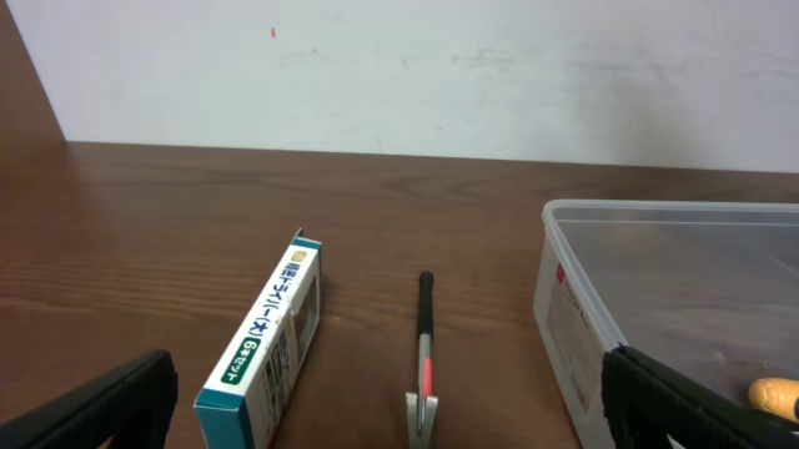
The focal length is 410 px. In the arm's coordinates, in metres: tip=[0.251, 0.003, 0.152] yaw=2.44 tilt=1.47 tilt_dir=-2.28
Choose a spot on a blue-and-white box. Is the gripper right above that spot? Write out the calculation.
Blue-and-white box: pixel (265, 374)
Spot straight below the gripper: below the image
Error right in the image ≈ -0.068 m
Error up in the image ≈ 0.075 m
Image right, in the arm's axes = (cos(yaw), sin(yaw)) = (cos(2.44), sin(2.44)) = (-0.764, 0.645)
Image up, in the arm's axes = (-sin(yaw), cos(yaw)) = (-0.645, -0.764)
Move = error right · image right + error up · image up = -0.068 · (-0.764, 0.645) + 0.075 · (-0.645, -0.764) = (0.004, -0.101) m
Target = tip + move = (0.251, 0.003) + (0.004, -0.101) = (0.255, -0.098) m
Length of the move = √(0.004² + (-0.101)²) = 0.101 m
Lined up (within 0.02 m)? 0.101 ≥ 0.02, so no
